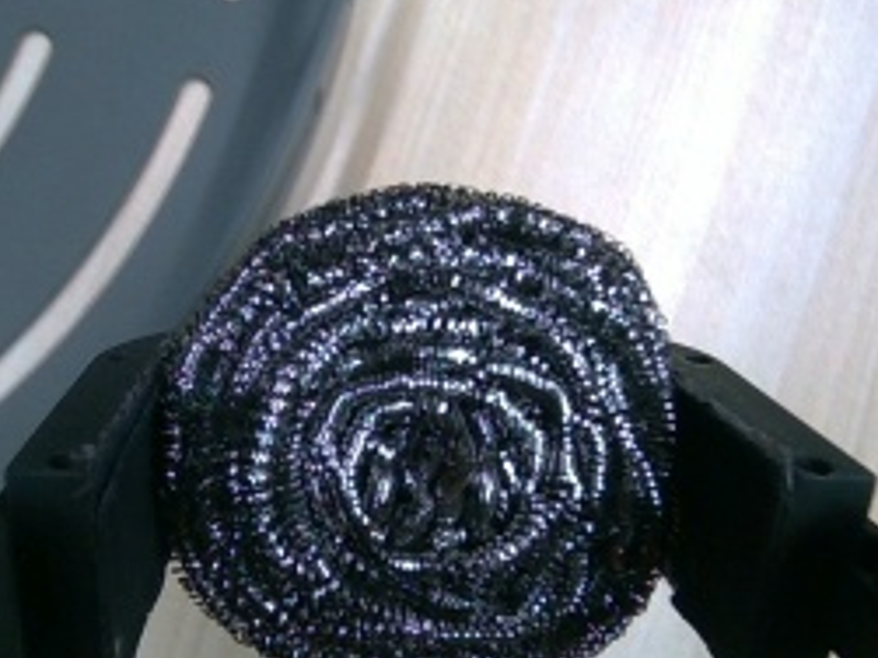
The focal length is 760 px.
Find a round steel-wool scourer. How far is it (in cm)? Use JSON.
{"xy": [418, 400], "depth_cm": 7.8}
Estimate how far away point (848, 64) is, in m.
0.190
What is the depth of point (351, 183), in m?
0.183
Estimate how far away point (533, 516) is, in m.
0.079
